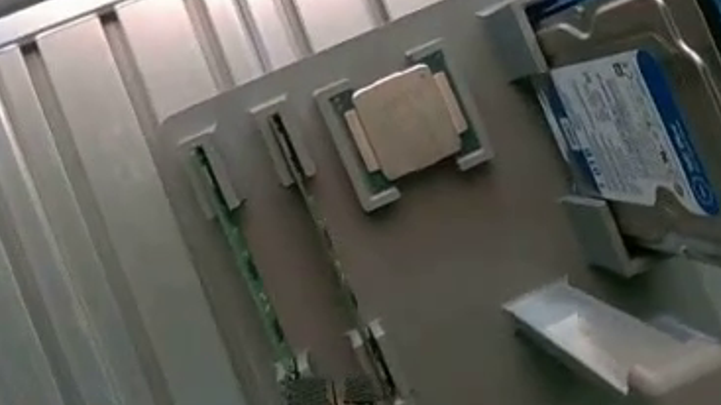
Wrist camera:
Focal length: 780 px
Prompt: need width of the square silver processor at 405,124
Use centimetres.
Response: approximately 5 cm

